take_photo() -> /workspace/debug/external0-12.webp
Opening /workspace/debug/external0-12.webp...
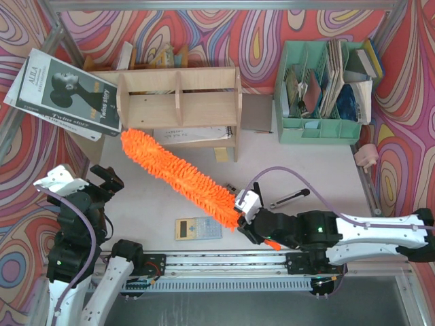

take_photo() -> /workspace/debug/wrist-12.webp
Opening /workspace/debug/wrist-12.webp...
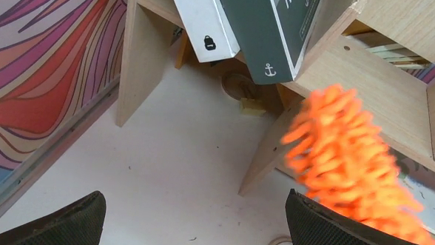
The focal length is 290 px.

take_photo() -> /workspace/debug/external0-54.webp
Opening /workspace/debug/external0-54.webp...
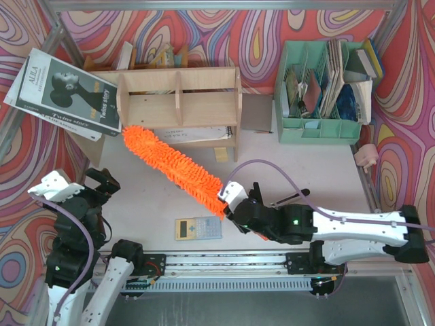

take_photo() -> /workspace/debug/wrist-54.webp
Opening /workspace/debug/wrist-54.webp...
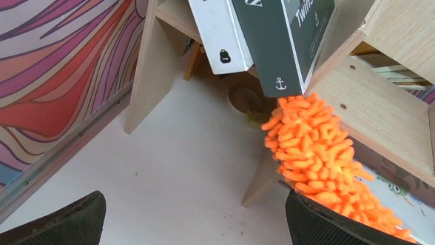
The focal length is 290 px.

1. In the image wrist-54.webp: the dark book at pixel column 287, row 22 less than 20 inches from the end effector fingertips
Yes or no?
Yes.
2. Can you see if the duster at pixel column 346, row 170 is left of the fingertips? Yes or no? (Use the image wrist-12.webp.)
No.
